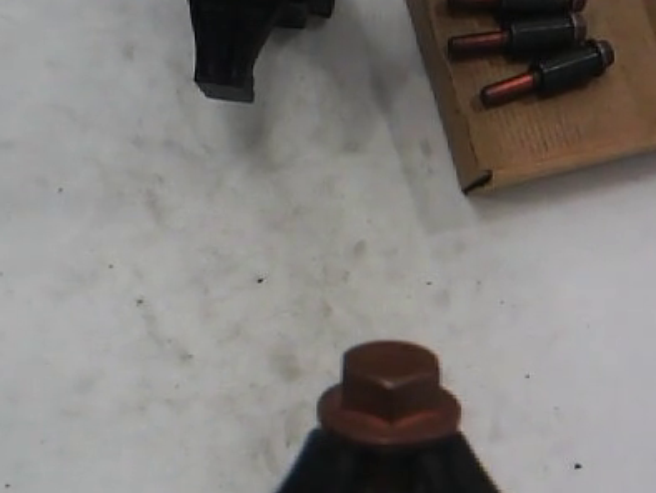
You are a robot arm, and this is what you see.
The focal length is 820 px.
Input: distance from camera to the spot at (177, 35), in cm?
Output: 40.7 cm.
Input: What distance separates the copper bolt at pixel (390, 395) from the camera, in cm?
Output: 10.6 cm, roughly.
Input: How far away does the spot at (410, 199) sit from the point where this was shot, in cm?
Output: I'd say 40.9 cm.
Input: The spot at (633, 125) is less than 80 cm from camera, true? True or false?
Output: True
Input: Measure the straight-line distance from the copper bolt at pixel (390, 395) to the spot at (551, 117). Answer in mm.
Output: Around 350 mm.
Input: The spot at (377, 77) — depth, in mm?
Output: Close to 418 mm.
